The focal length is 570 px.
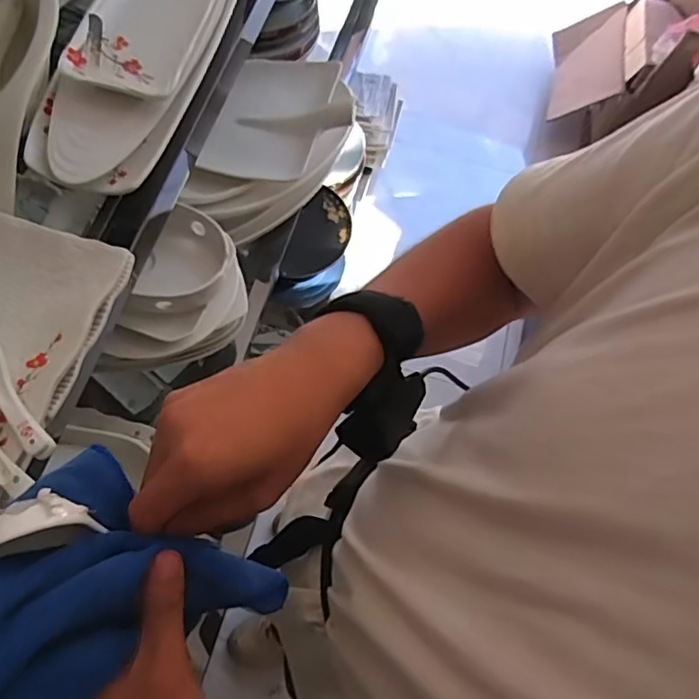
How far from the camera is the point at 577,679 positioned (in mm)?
214

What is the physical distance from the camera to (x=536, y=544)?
24.8 cm

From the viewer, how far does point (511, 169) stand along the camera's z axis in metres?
2.01

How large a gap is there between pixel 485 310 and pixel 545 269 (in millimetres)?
77

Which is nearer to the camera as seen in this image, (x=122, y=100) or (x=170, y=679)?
(x=170, y=679)

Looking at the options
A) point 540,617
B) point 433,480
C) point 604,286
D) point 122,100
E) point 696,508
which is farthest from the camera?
point 122,100

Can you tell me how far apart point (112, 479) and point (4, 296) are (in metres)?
0.26

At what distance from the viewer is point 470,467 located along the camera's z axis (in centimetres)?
30.3

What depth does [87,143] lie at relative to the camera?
0.54m

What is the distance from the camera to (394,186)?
6.277ft

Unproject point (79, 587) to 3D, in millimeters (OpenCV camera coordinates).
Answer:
(-118, 104, 224)

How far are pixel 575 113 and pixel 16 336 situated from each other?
6.675 feet

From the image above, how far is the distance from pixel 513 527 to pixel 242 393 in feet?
0.44

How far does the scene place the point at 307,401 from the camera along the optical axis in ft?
0.94

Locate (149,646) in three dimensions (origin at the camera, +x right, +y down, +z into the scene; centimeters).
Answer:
(-9.5, 14.0, 24.6)

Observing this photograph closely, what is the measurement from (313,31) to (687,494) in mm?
1225

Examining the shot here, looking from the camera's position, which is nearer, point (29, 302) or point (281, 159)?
point (29, 302)

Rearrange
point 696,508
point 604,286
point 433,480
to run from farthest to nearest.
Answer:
point 433,480, point 604,286, point 696,508

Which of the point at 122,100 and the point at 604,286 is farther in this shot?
the point at 122,100

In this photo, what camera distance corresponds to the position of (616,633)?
20.9cm

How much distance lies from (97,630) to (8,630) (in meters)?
0.05

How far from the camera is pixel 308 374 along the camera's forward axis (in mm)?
287

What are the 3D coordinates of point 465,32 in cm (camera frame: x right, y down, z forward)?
(41.9, -125.5, 255.2)
